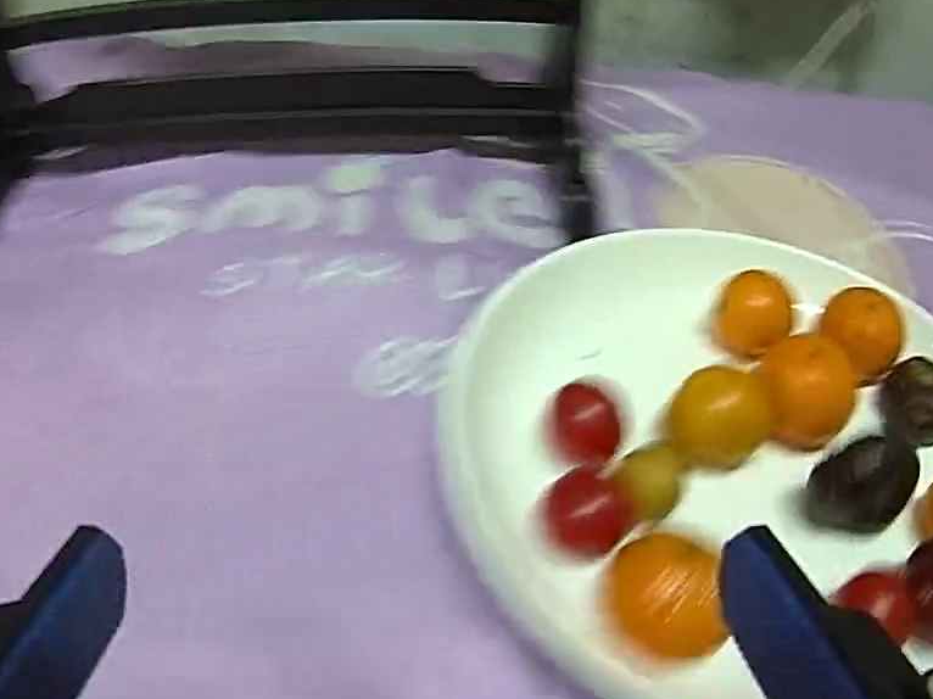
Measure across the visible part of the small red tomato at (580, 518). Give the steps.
Physical size: about 2.6 cm
Edges: (555, 544), (615, 484)
Size in the image = sqrt((615 - 555)^2 + (544 - 484)^2) = 85 px
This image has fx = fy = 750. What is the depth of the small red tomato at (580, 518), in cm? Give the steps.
Depth = focal length * physical size / size in the image = 750 * 2.6 / 85 = 22.9 cm
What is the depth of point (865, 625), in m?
0.078
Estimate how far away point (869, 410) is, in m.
0.282
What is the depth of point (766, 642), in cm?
9.0
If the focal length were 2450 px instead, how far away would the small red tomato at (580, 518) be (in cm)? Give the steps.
Depth = focal length * physical size / size in the image = 2450 * 2.6 / 85 = 74.9 cm
